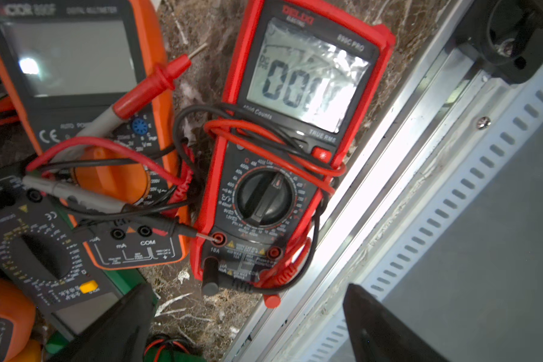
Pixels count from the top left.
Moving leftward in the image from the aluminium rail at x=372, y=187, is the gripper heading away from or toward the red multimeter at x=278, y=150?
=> toward
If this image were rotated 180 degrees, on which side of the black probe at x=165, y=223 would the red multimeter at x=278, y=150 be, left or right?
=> left
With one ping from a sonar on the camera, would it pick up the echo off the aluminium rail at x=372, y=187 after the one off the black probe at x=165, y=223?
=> yes
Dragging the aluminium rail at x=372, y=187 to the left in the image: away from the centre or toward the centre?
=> toward the centre
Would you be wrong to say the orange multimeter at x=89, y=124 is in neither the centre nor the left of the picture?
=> yes
